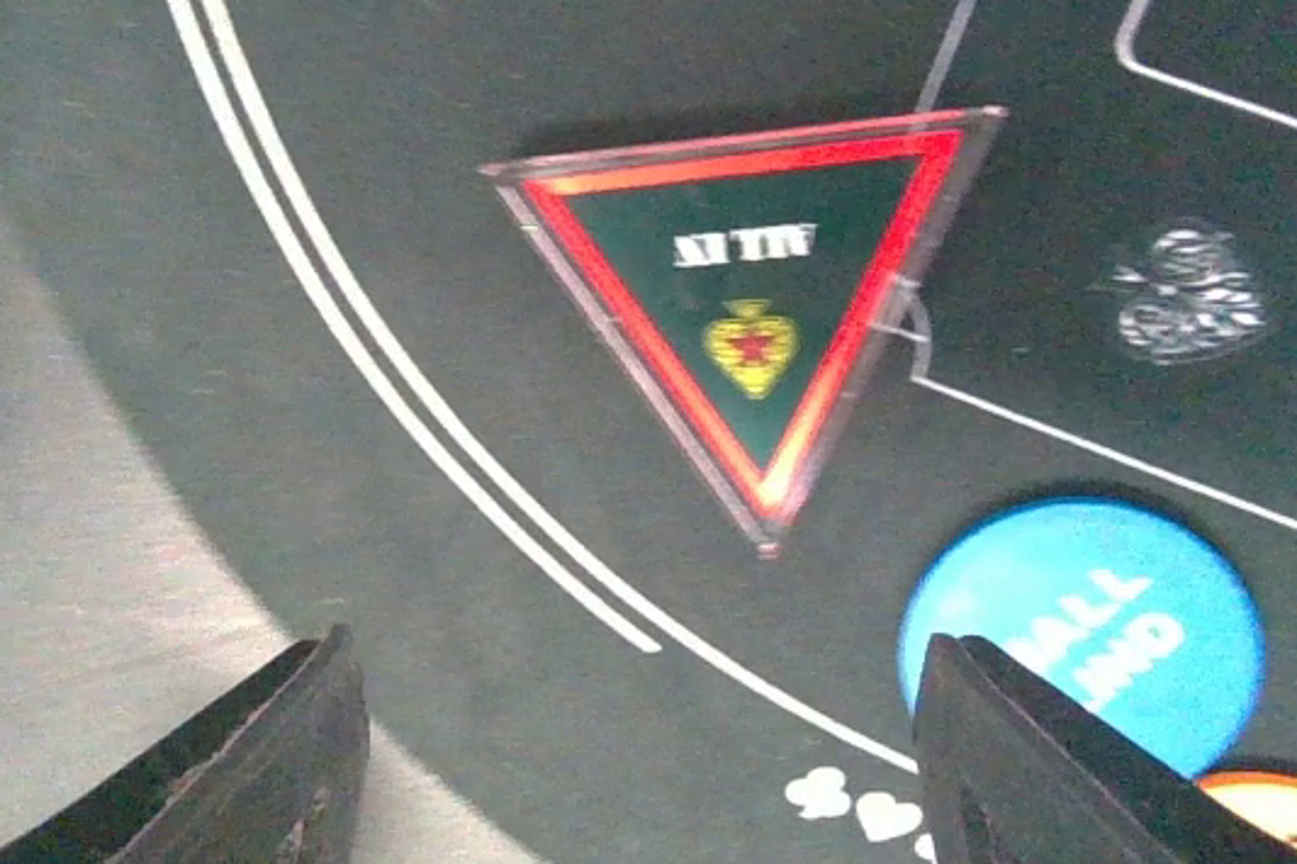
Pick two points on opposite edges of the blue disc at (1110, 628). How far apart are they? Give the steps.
True size ≈ 4.8 cm
Endpoints: (916, 586), (1263, 662)
Size in pixels = √((1263 − 916)² + (662 − 586)²) = 355 px
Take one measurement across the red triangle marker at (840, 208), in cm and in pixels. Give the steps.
True size ≈ 6.3 cm
Endpoints: (623, 366), (979, 107)
Size in pixels = √((979 − 623)² + (366 − 107)²) = 440 px
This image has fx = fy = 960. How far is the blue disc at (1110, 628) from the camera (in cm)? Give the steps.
Depth = focal length × true size ÷ size in pixels = 960 × 4.8 ÷ 355 = 13.0 cm
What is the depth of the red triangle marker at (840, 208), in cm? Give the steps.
Depth = focal length × true size ÷ size in pixels = 960 × 6.3 ÷ 440 = 13.7 cm
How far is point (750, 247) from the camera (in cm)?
13.9
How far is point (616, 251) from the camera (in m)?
0.14
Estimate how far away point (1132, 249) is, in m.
0.13
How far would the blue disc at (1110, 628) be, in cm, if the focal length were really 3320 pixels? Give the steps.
Depth = focal length × true size ÷ size in pixels = 3320 × 4.8 ÷ 355 = 44.9 cm
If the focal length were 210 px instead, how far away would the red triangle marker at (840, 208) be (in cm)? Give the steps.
Depth = focal length × true size ÷ size in pixels = 210 × 6.3 ÷ 440 = 3.0 cm
